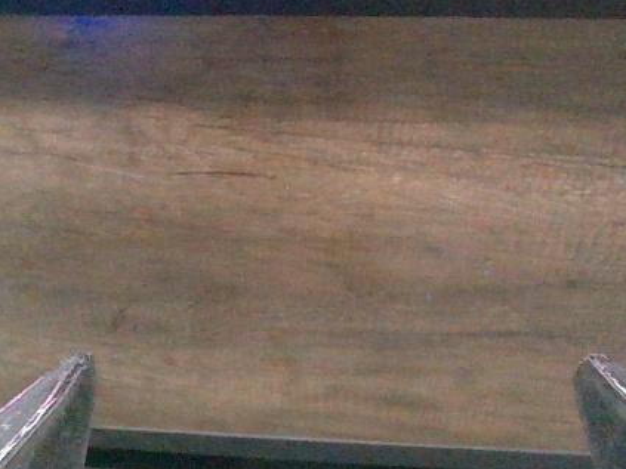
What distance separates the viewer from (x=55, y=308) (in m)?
0.490

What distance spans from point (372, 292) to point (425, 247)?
0.057 meters

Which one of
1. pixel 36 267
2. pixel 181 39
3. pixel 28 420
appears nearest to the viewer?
pixel 28 420

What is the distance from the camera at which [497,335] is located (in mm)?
488

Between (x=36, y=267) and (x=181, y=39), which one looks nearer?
(x=181, y=39)

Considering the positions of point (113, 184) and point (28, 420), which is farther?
point (113, 184)

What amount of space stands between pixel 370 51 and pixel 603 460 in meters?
0.321

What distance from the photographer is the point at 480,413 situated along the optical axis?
21.19 inches

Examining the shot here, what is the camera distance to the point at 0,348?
20.30 inches

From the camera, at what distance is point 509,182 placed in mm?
419

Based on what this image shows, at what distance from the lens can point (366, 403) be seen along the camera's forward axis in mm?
542

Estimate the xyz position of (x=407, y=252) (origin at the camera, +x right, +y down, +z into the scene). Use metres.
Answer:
(0.071, 0.014, 0.450)

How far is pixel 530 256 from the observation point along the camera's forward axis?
1.472 ft

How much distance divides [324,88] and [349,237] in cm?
11.5

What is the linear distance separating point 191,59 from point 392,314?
25.0 centimetres

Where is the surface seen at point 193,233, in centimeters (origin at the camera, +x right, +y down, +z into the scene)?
(-9.2, -0.1, 44.7)

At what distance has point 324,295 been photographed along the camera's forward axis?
474mm

